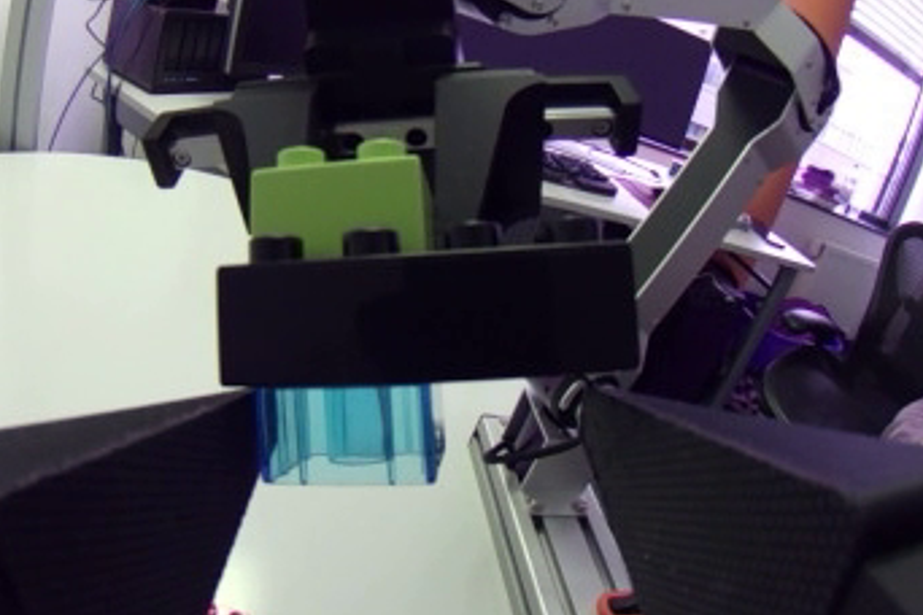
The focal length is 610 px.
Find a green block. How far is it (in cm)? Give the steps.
Position in the image: (322, 195)
Opposite edges: (253, 205), (428, 192)
Size in pixels = sqrt((428 - 253)^2 + (205 - 192)^2) = 175 px
Actual size ≈ 3.1 cm
Depth = focal length * actual size / size in pixels = 610 * 3.1 / 175 = 10.8 cm
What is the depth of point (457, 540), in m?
0.425
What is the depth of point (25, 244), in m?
0.594
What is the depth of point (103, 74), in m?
1.275
